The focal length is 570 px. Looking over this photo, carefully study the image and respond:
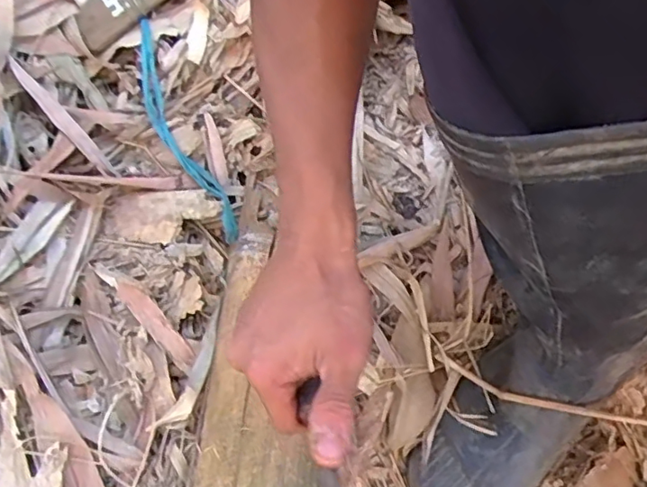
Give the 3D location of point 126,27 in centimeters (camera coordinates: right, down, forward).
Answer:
(-23.2, -25.4, 67.1)

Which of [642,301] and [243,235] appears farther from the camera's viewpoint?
[243,235]

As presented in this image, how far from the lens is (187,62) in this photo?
639 millimetres

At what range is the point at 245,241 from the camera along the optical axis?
572mm

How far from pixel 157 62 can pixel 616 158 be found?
0.566 meters

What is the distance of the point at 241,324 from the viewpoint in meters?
0.353

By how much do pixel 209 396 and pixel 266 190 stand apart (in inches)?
8.94

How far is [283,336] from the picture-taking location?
323 mm

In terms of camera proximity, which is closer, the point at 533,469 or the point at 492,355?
the point at 533,469

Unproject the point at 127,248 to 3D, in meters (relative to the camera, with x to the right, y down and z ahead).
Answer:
(-0.202, 0.005, 0.583)

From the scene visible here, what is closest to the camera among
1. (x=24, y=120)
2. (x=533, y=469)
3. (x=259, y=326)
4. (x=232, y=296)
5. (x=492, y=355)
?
(x=259, y=326)

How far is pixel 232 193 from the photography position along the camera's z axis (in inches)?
24.34

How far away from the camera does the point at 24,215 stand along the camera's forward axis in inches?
22.51

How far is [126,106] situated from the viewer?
0.662m

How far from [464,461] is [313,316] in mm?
223

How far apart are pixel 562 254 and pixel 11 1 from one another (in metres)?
0.702

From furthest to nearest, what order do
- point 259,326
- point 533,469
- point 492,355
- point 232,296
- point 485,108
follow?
point 232,296 → point 492,355 → point 533,469 → point 259,326 → point 485,108

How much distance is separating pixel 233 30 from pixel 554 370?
1.512ft

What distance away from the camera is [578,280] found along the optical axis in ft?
1.077

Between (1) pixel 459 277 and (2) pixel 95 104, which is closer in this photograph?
(1) pixel 459 277

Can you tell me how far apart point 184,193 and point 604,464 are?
1.517ft

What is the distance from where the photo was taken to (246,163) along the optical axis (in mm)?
620

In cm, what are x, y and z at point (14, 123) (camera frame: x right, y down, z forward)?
(-34.0, -13.2, 62.6)
